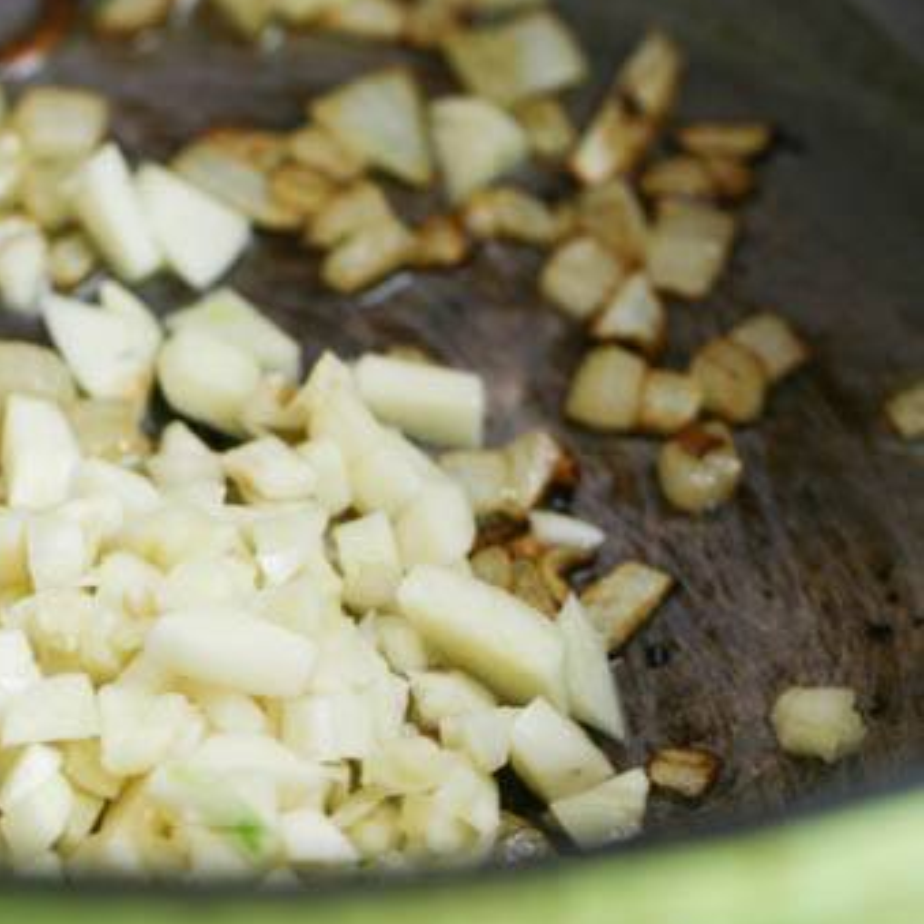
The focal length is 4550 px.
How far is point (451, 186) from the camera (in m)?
0.39
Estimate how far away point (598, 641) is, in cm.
34.9
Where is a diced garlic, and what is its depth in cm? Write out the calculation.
Location: (230, 652)
Edges: (148, 639), (312, 669)
Size in the image = √((312 − 148)² + (669 − 639)²) = 167 px
Physical size ≈ 1.2 cm
Depth = focal length × physical size ÷ size in the image = 4550 × 1.2 ÷ 167 = 32.7 cm
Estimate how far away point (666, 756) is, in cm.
34.3
